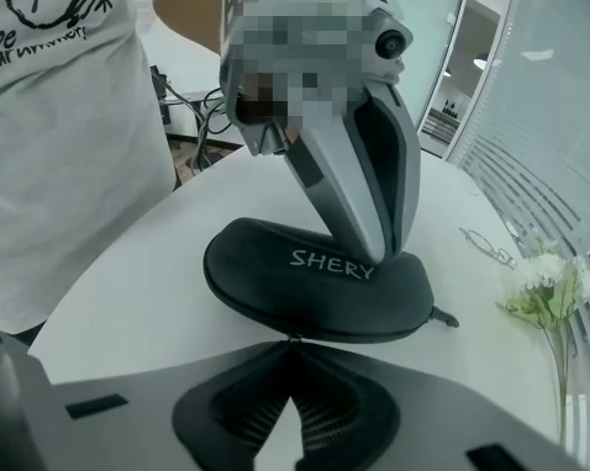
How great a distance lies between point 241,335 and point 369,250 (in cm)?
10.0

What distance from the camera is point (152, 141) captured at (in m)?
0.213

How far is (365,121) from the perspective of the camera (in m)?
0.119

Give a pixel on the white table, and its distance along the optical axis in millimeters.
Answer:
(127,310), 108 millimeters

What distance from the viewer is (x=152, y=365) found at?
89 millimetres

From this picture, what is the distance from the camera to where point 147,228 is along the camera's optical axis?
0.532 feet

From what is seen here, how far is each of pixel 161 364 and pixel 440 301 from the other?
0.799 feet

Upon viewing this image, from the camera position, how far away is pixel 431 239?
213mm

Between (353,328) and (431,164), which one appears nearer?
(353,328)

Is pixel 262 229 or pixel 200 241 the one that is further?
pixel 200 241

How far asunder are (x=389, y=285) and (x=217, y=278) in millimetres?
105

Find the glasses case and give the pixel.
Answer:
(299, 290)

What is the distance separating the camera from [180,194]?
201 millimetres

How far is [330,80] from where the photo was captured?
9.1cm

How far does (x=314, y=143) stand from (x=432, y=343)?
17.7cm

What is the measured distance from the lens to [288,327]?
0.279 feet

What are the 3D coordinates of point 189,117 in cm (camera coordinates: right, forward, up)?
(-128.9, 193.9, 149.0)

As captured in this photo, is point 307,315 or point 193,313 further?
point 193,313

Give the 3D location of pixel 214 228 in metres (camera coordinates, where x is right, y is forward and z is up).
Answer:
(-0.079, 0.172, 0.007)
